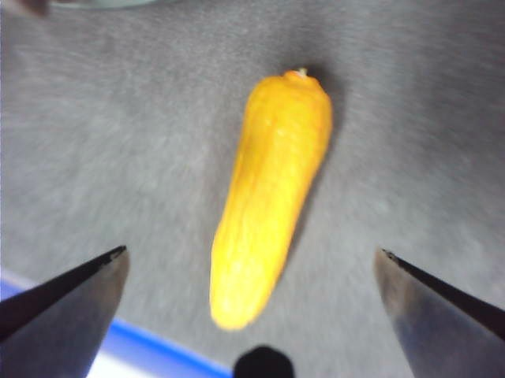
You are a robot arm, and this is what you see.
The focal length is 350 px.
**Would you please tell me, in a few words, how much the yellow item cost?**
Sorry, the photo can't show that.

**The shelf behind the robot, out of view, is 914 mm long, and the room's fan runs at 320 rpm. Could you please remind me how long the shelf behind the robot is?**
The shelf behind the robot is 914 mm long.

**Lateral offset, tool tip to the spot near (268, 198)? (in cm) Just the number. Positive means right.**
+0.5

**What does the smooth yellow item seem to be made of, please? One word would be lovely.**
Plastic

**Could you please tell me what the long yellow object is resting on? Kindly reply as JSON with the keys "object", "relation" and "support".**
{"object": "long yellow object", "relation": "on", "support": "grey surface"}

